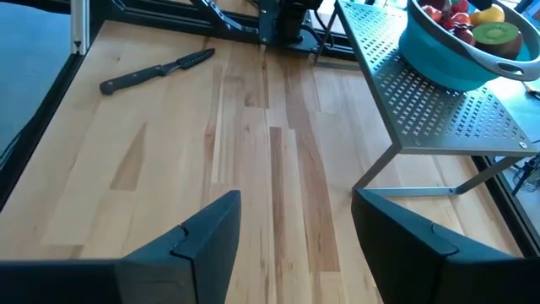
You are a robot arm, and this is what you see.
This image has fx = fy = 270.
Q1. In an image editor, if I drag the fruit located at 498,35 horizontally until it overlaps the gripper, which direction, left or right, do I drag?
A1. Left.

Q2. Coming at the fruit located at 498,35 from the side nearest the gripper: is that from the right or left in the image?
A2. Left.

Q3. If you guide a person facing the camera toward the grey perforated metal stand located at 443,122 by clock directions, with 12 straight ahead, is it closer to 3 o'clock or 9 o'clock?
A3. 9 o'clock.

